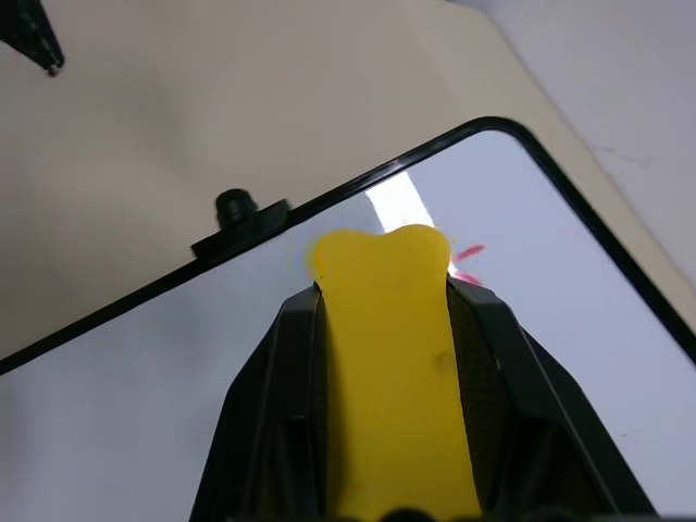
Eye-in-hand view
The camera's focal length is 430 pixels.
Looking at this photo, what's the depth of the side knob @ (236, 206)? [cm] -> Approximately 13.1 cm
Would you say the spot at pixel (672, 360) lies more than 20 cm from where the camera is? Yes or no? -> No
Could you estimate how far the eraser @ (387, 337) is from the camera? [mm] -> Approximately 90 mm
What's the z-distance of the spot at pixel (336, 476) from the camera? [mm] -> Approximately 81 mm
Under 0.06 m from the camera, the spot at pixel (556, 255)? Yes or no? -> No
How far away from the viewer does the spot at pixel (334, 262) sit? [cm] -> Approximately 9.6 cm
